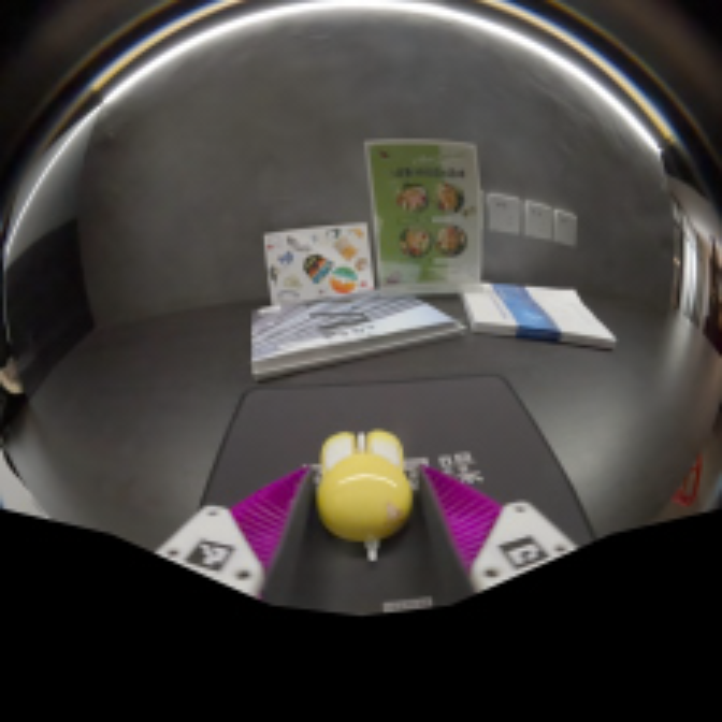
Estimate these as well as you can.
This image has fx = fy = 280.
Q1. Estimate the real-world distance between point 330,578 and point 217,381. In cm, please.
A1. 27.6 centimetres

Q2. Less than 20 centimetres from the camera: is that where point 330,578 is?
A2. yes

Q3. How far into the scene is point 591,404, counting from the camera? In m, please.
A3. 0.249 metres

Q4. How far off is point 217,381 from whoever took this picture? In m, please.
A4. 0.327 metres

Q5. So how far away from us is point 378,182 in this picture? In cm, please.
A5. 43.2 centimetres

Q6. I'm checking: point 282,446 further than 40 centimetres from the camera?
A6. no

